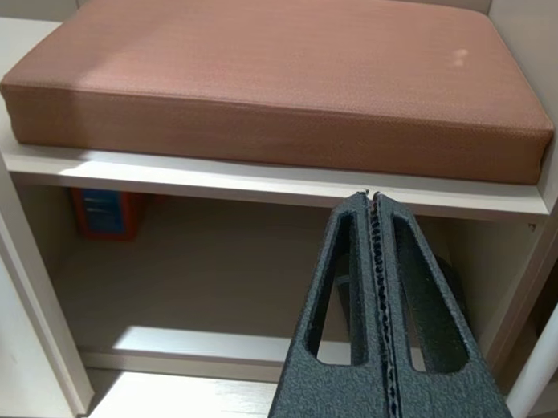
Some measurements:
Looking at this photo, what's the depth of the brown cushion at <277, 68>, in metres? Roughly is fine.
0.70

Looking at this photo, what's the depth of the spot at <262, 269>, in metres? Roughly is fine.
1.04

Looking at this photo, what's the depth of the spot at <136, 184>, in metres? Roughly is fine.
0.67

